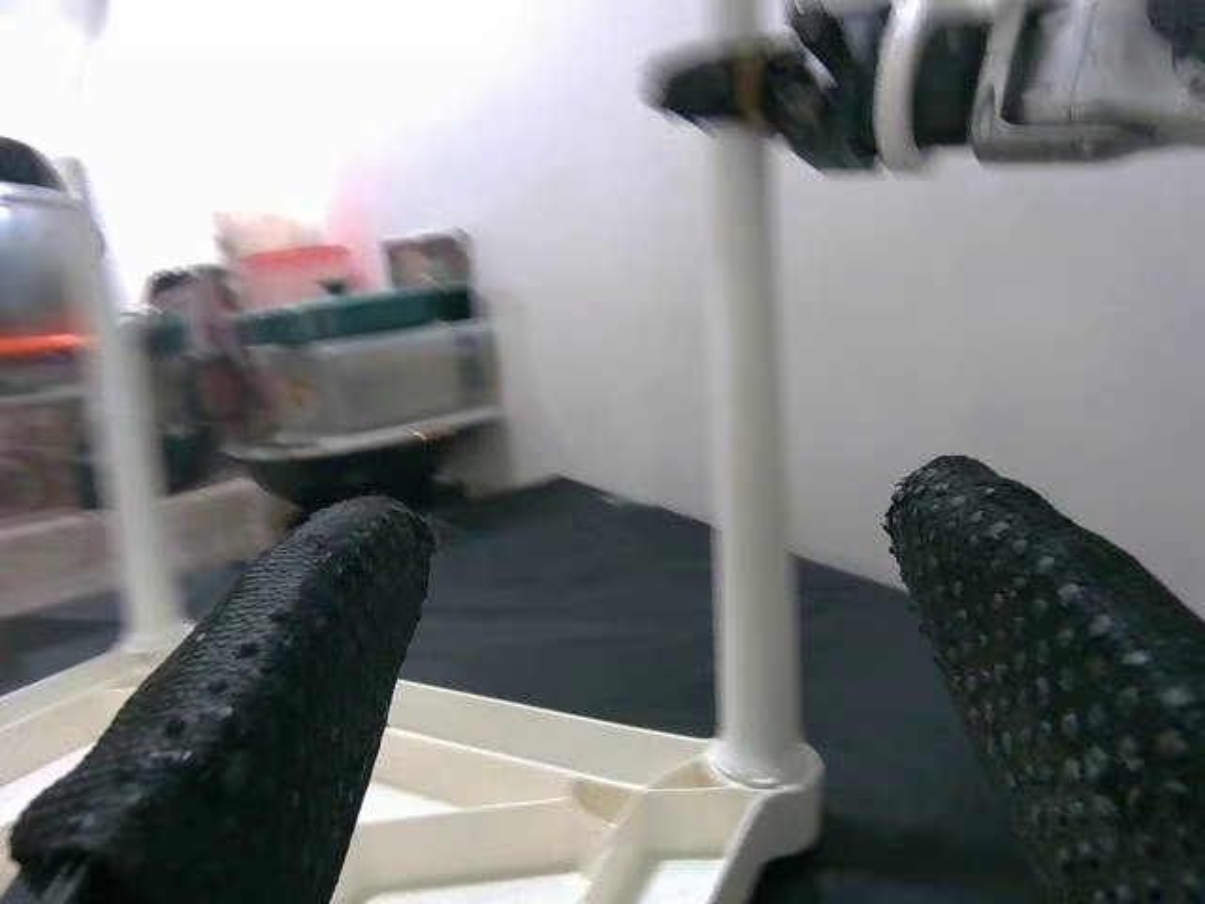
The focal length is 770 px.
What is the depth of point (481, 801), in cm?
43.1
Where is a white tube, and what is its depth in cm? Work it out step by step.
Location: (759, 744)
Edges: (751, 130), (757, 784)
Apparent span = sqrt((757 - 751)^2 + (784 - 130)^2) = 654 px
Physical span ≈ 32.7 cm
Depth = focal length * physical span / apparent span = 770 * 32.7 / 654 = 38.5 cm
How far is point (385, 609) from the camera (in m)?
0.083
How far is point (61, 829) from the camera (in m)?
0.058
